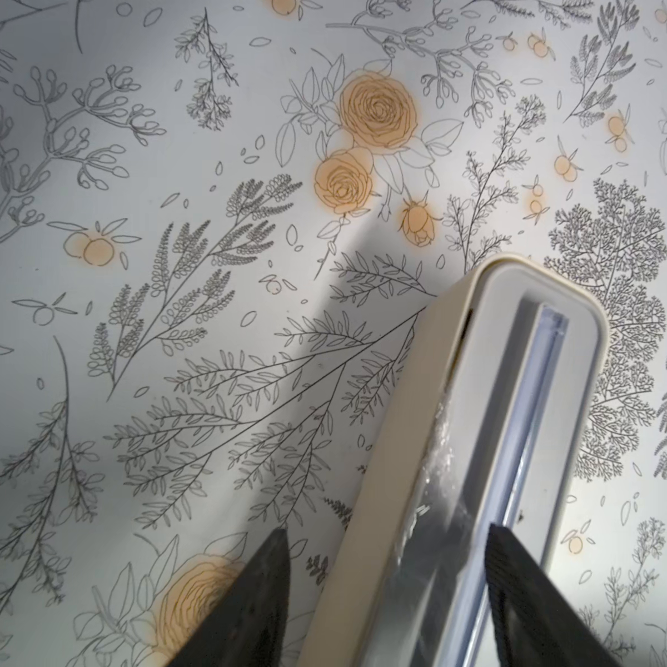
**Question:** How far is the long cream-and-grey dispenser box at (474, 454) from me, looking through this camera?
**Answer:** 4.4 in

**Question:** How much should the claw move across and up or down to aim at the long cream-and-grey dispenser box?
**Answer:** right: 1.0 in / up: 0.3 in

